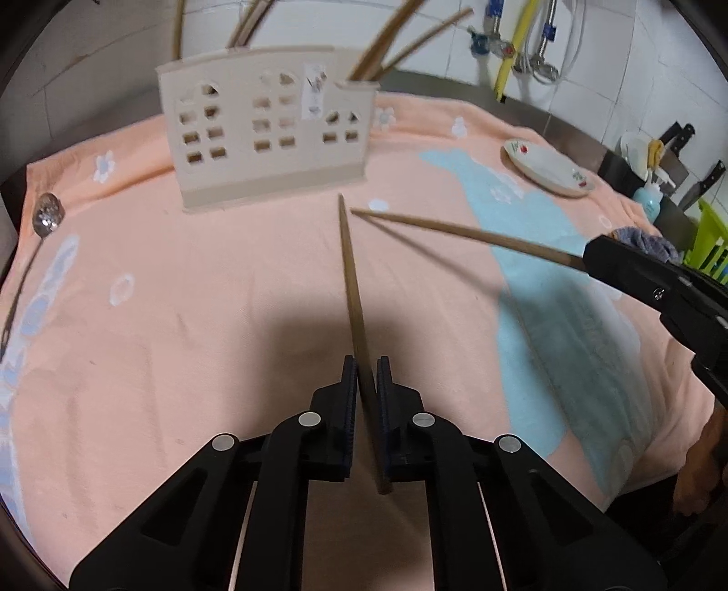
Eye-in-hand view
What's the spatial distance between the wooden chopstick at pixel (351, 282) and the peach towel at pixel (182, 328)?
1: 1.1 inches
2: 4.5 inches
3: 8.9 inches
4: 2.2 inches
2

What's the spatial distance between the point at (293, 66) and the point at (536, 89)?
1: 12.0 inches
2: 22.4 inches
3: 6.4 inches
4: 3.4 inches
2

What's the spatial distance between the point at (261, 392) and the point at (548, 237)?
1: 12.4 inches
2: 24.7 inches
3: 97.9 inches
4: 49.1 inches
1

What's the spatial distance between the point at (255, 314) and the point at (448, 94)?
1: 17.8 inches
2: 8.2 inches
1

